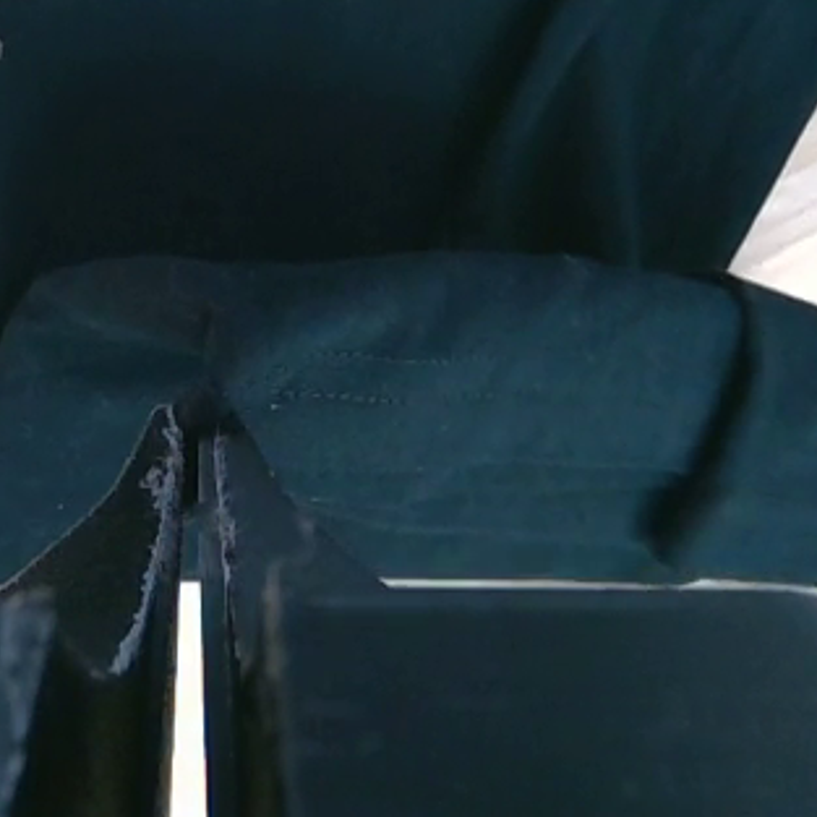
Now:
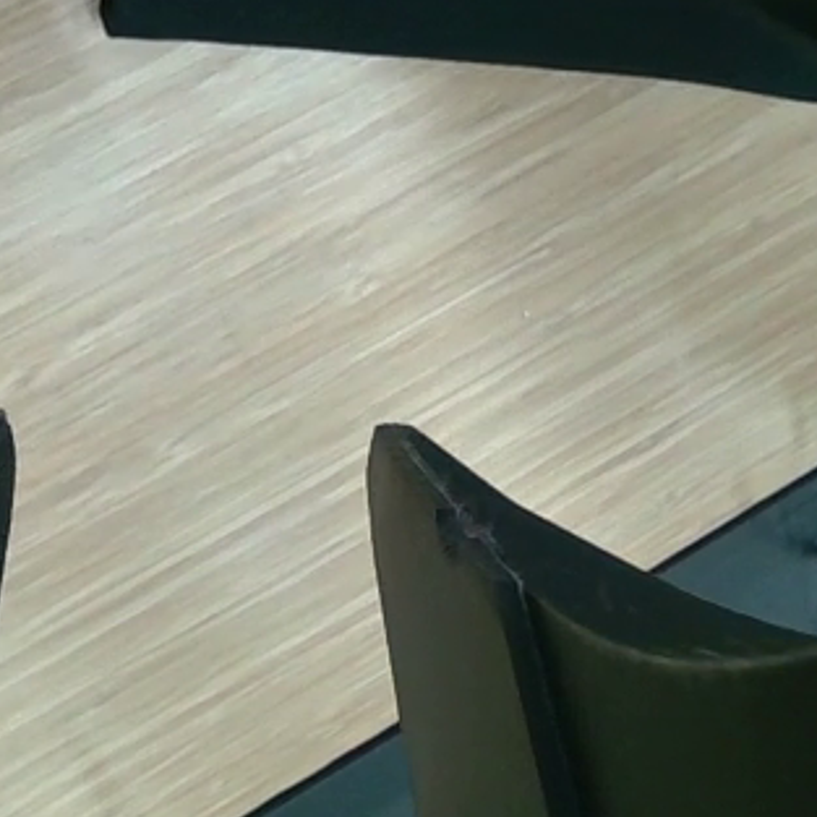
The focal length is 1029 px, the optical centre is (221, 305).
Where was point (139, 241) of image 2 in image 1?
out of view
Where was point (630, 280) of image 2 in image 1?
hidden
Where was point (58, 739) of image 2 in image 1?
out of view
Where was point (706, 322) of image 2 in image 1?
hidden
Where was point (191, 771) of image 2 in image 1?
out of view
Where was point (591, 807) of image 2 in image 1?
on the gripper
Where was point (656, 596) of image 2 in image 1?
on the gripper
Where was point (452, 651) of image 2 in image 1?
on the gripper
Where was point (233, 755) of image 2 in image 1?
out of view
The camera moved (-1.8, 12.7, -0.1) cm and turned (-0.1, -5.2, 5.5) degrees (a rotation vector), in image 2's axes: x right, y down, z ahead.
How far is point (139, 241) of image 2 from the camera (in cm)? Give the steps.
Same point in image 1: out of view, so can't triangulate
Depth by eye ≈ 28.8 cm
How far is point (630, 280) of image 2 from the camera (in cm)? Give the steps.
Same point in image 1: hidden, so can't triangulate
Depth by eye ≈ 35.3 cm
